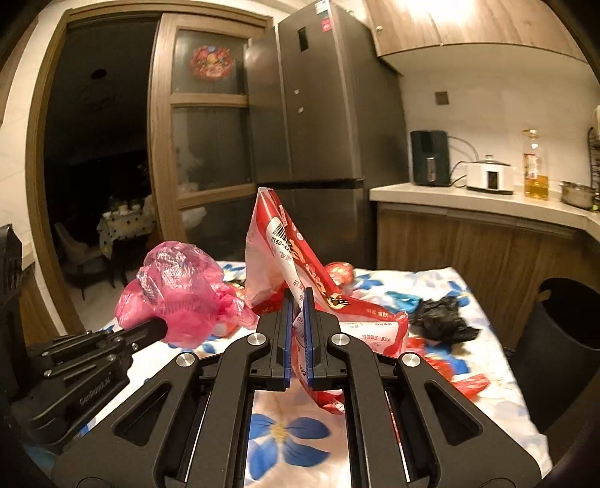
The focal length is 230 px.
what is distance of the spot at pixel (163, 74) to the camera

87.1 cm

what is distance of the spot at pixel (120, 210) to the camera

189.2 cm

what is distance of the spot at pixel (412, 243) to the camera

88.7 cm

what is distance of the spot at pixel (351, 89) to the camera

78.6 cm

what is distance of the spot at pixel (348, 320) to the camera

13.0 cm

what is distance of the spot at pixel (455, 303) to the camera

29.0 cm

